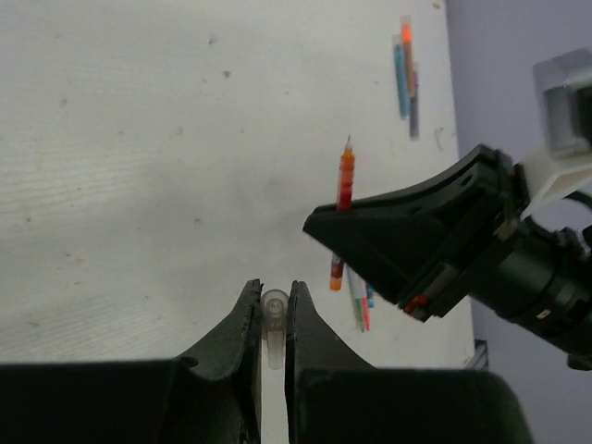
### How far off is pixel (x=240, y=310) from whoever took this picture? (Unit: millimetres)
I'd say 106 mm.

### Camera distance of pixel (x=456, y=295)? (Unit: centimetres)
20.1 cm or so.

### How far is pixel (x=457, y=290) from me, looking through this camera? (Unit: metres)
0.199 m, roughly.

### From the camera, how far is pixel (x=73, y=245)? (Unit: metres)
Maybe 0.213 m.

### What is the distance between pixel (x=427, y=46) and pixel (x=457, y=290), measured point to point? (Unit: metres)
It comes to 0.534 m.

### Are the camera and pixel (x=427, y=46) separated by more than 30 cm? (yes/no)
Yes.

